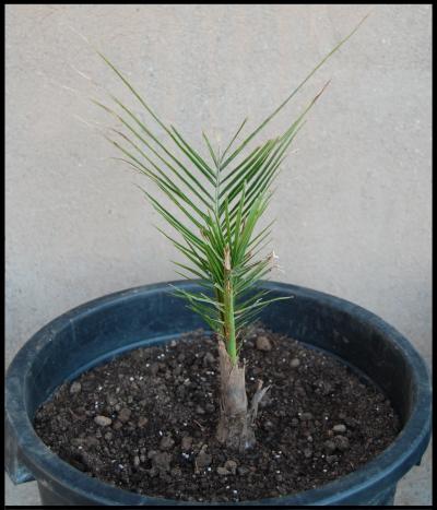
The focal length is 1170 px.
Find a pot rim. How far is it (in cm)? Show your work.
Pixel: (317, 496)
Endpoints: (6, 411), (428, 420)
Apparent size = √((428 − 6)² + (420 − 411)²) = 422 px
Physical size ≈ 45.6 cm
Depth = focal length × physical size / apparent size = 1170 × 45.6 / 422 = 126.4 cm
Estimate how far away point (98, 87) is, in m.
1.622
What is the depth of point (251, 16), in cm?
158.7
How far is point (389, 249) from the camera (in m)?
1.733
